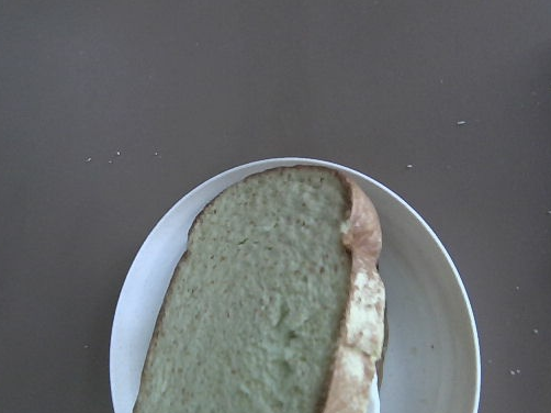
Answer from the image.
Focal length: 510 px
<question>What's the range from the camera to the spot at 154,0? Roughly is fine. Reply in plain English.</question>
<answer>The spot at 154,0 is at a depth of 0.39m.</answer>
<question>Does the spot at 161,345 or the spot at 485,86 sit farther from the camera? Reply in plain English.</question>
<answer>Comparing the spot at 485,86 and the spot at 161,345, the more distant object is the spot at 485,86.</answer>
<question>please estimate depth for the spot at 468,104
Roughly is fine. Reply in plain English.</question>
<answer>The camera is separated from the spot at 468,104 by 0.27m.</answer>
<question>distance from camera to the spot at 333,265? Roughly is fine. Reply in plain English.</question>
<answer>The distance from the camera to the spot at 333,265 comes out to 0.15m.</answer>
